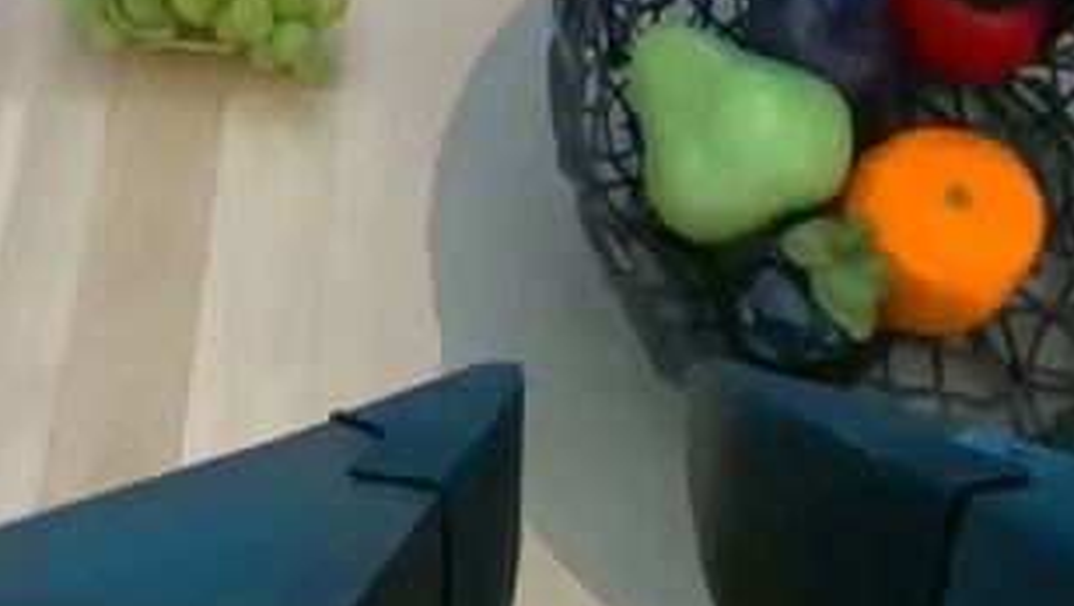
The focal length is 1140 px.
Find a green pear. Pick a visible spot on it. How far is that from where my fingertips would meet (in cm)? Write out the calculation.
Where the fingertips would meet: pixel (613, 418), depth ≈ 11.0 cm
Green pear: pixel (743, 120), depth ≈ 40.4 cm
Ahead = object depth − fingertip depth = 40.4 − 11.0 = 29.4 cm
Right of the fingertips ≈ 7.4 cm
Down from the fingertips ≈ -5.4 cm
Distance = √(ahead² + right² + down²) = √(29.4² + 7.4² + (-5.4)²) = 30.8 cm
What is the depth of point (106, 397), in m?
0.42
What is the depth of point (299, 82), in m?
0.49
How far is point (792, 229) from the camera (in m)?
0.40
